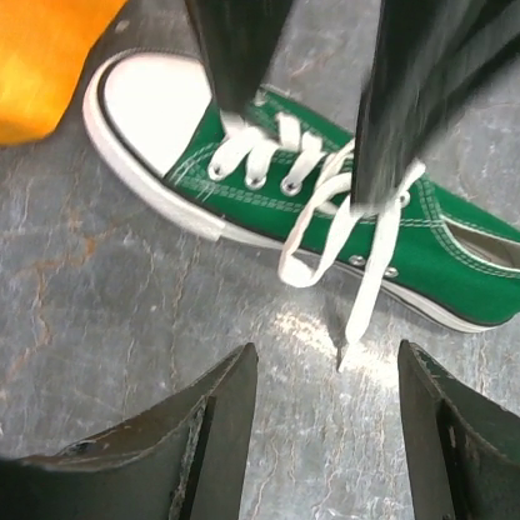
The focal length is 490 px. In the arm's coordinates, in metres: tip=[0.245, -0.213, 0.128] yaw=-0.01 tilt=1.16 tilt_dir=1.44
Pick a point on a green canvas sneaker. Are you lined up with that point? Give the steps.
Green canvas sneaker: at (263, 183)
Going straight down, the gripper lands at: (273, 386)
Offset right in the picture ~ -0.014 m
Offset up in the picture ~ 0.092 m
Picture right, in the arm's axes = (cos(yaw), sin(yaw)) = (cos(-0.01), sin(-0.01)) = (1.000, -0.010)
Picture up, in the arm's axes = (-sin(yaw), cos(yaw)) = (0.010, 1.000)
Move = offset right * picture right + offset up * picture up = -0.014 * (1.000, -0.010) + 0.092 * (0.010, 1.000) = (-0.013, 0.092) m
New position = tip + move = (0.245, -0.213) + (-0.013, 0.092) = (0.232, -0.121) m
Distance to move = sqrt((-0.013)**2 + 0.092**2) = 0.093 m
Lined up (within 0.02 m)? 0.093 >= 0.02, so no
